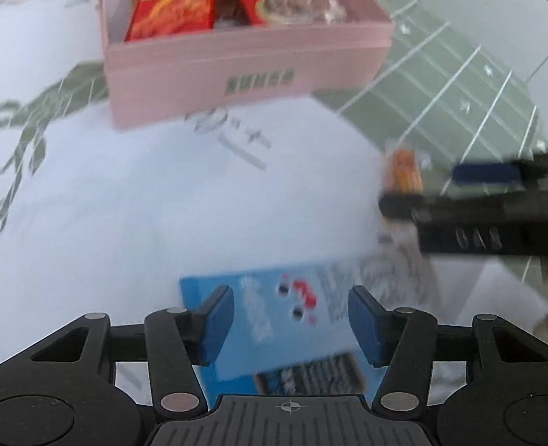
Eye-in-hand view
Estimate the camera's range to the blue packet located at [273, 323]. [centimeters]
19.2
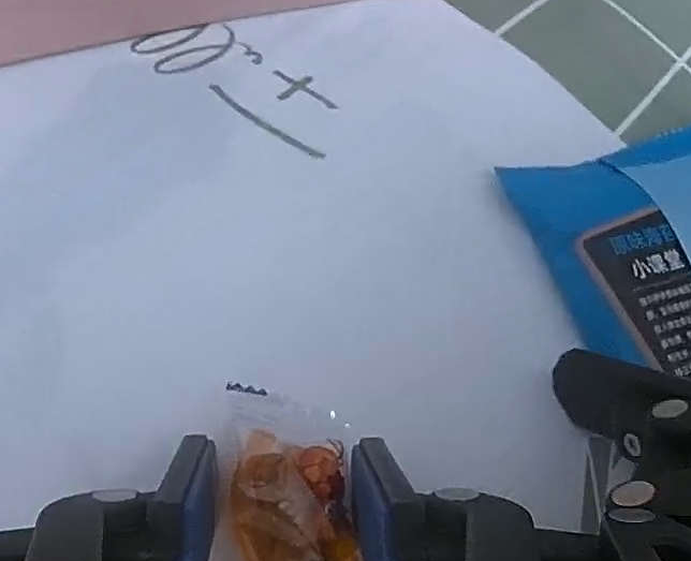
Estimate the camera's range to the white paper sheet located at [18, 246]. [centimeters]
18.5
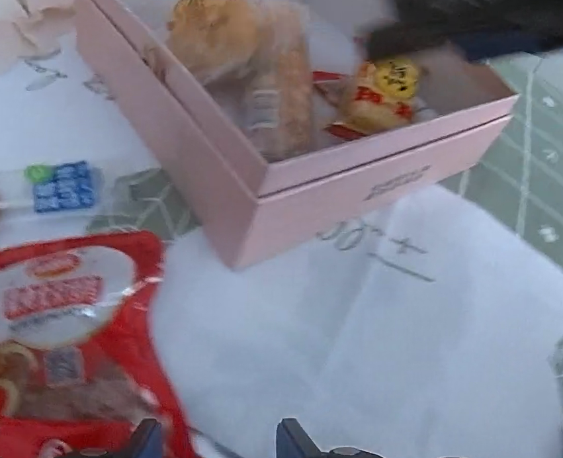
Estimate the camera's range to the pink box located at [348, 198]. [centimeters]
23.7
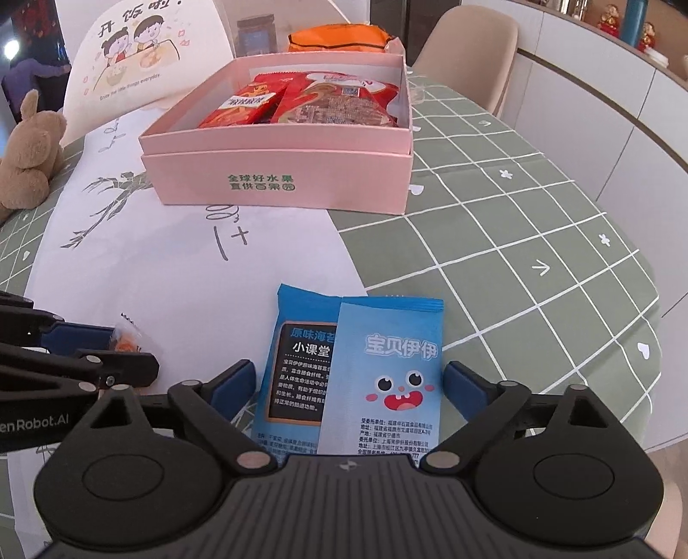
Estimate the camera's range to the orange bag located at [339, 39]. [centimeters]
34.2
